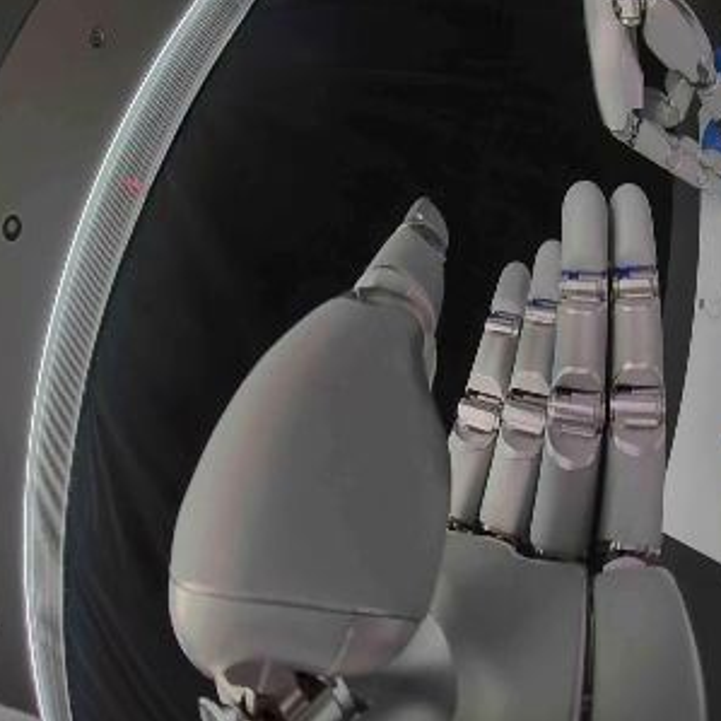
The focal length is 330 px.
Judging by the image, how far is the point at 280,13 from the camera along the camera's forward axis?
2.760ft

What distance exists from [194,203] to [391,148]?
544 mm

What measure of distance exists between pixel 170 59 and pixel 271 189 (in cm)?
69.6

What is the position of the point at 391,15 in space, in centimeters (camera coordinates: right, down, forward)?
(5.5, -72.1, 67.5)

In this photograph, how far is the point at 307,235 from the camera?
62.8cm

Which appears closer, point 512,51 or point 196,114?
point 512,51

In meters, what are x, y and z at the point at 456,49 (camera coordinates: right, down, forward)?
(0.199, -0.565, 0.590)

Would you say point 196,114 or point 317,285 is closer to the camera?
point 317,285

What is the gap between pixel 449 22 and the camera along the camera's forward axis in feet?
2.027

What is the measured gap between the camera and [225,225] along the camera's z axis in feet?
2.372

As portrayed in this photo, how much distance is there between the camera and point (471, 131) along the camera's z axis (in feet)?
1.835

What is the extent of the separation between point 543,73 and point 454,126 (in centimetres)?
26.2

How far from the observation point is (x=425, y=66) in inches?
23.72

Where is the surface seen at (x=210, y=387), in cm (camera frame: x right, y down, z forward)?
(-31.5, 4.6, 66.4)

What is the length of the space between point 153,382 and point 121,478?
0.806ft

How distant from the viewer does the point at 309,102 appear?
0.693 m

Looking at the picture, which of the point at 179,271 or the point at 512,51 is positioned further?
the point at 179,271

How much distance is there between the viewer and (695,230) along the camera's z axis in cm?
18.3

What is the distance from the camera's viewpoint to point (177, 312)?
74.4 cm

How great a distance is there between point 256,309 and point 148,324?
39.0cm

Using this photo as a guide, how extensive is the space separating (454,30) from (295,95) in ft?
1.352
